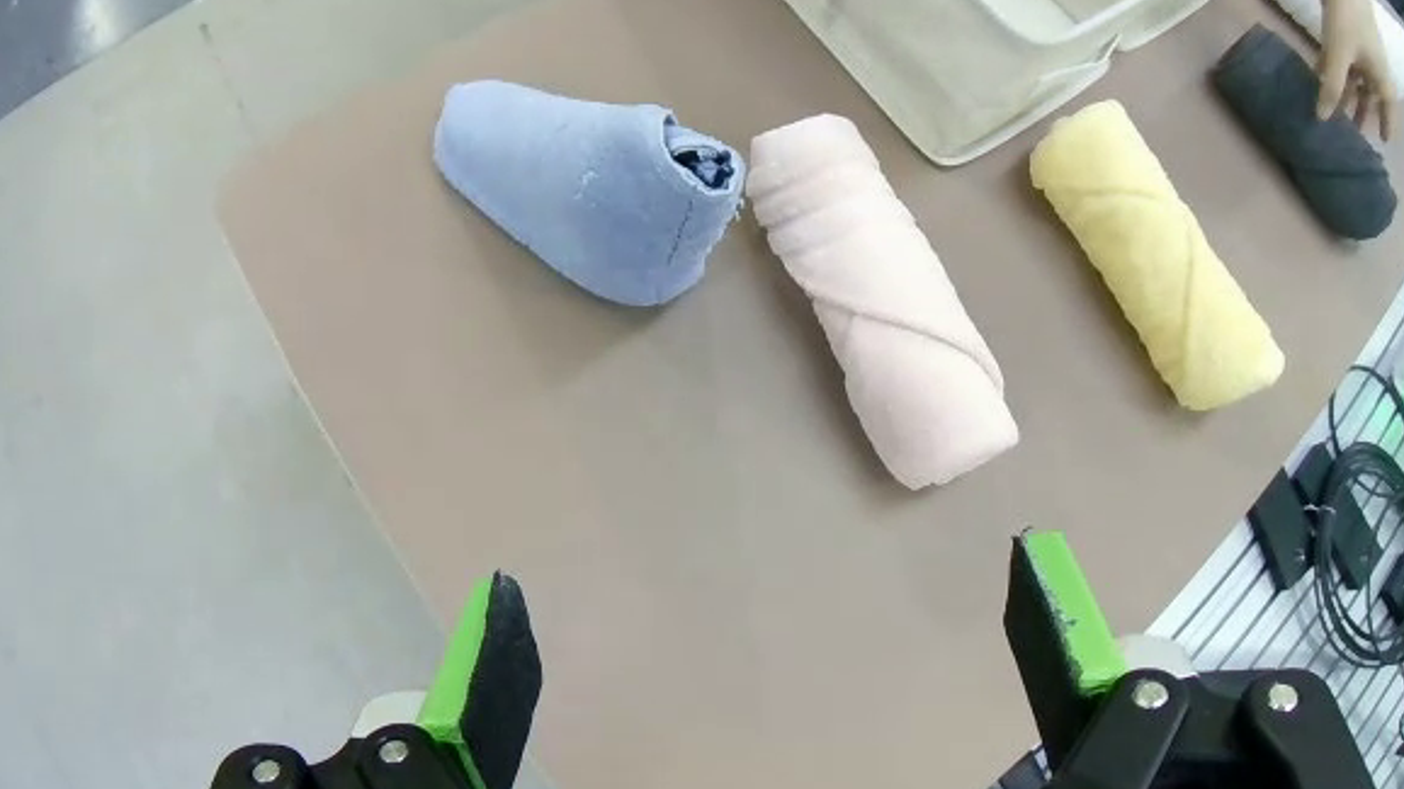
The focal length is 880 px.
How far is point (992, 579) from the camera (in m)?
0.498
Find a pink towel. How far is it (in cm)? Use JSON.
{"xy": [924, 377], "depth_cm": 45.5}
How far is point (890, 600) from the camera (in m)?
0.487
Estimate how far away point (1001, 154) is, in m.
0.598
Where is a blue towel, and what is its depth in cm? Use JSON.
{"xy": [620, 195], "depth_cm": 38.8}
